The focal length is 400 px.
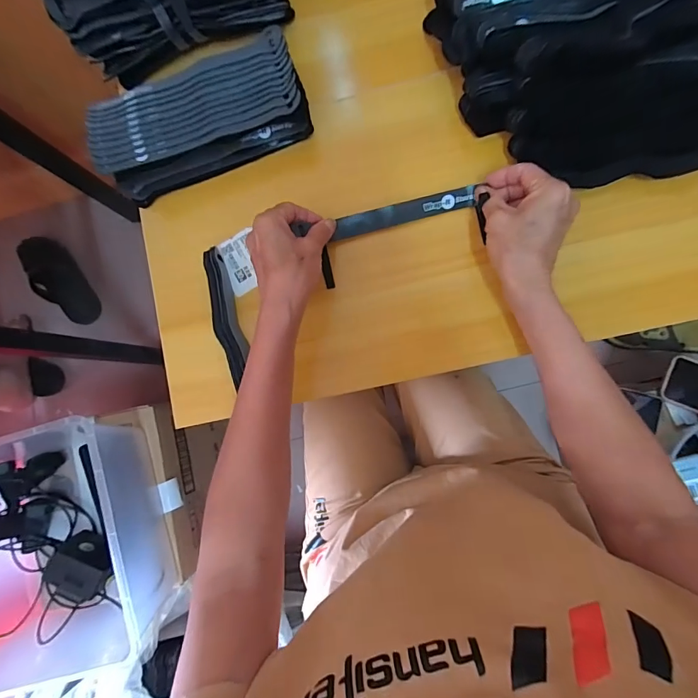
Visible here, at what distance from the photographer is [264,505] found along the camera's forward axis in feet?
0.99

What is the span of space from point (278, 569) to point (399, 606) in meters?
0.10

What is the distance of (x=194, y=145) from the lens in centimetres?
38.2

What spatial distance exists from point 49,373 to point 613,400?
1117mm

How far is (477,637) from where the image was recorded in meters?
0.20

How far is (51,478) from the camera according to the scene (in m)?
0.64

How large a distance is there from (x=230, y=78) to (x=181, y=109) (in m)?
0.06

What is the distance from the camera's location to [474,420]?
0.47m

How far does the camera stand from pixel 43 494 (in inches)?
24.98

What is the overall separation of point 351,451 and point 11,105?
2.446ft

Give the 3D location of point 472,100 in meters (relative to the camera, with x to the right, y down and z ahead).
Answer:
(0.117, -0.236, 0.384)

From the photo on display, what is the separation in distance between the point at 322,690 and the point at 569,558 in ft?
0.53

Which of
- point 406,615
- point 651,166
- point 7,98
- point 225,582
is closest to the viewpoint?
point 406,615

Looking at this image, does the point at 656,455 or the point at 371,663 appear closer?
the point at 371,663

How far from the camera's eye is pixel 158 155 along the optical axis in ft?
1.26

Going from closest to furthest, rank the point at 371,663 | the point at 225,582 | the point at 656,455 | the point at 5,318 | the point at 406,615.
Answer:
the point at 371,663 < the point at 406,615 < the point at 225,582 < the point at 656,455 < the point at 5,318

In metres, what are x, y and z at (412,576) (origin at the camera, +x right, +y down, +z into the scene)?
(0.041, 0.148, 0.263)

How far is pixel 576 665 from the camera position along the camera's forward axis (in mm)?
179

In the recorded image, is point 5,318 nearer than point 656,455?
No

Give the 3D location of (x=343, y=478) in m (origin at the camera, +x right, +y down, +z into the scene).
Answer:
(-0.007, 0.155, 0.484)

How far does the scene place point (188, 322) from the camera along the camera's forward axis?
438mm

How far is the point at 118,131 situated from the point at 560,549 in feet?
1.65
